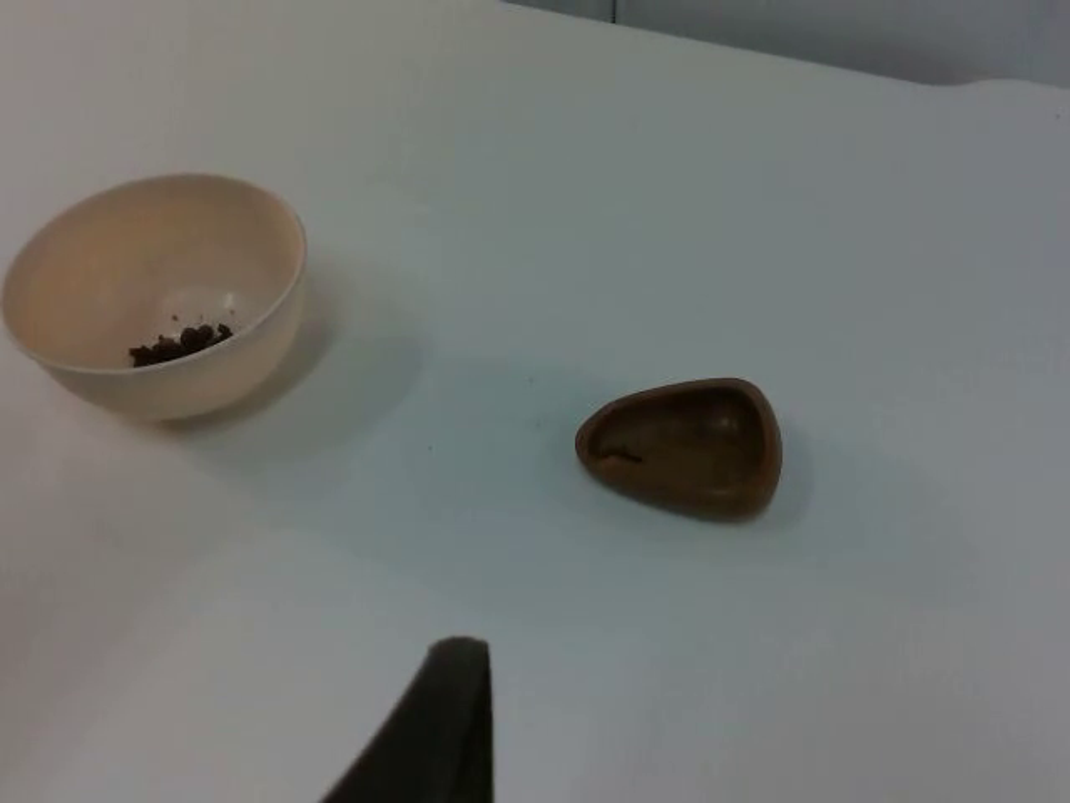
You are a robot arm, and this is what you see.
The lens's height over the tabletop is 38.2 cm.
